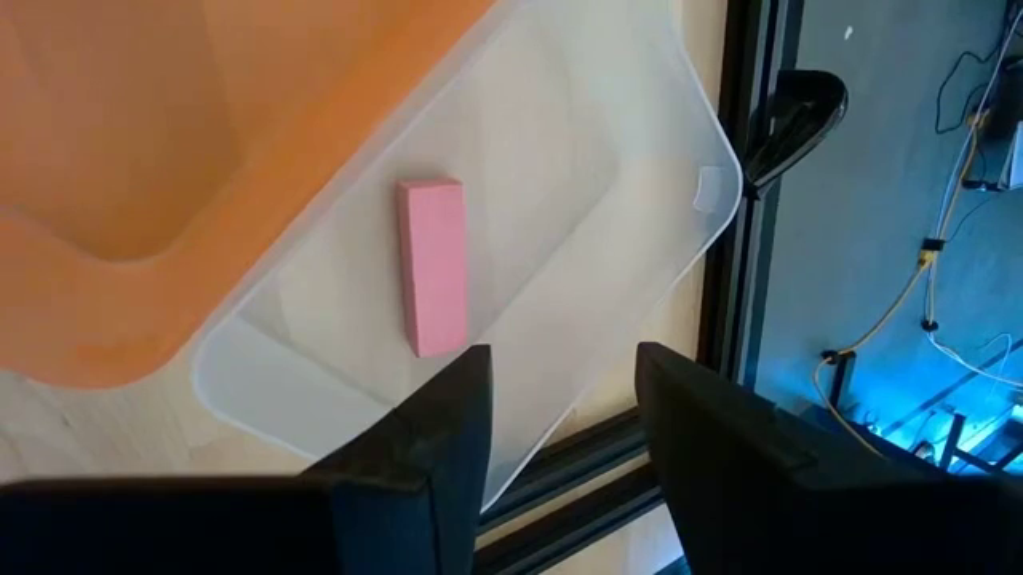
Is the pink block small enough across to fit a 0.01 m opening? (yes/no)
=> no
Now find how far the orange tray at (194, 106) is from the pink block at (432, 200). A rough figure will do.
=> 0.09 m
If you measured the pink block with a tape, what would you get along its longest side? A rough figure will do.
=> 0.08 m
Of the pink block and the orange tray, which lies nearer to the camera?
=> the orange tray
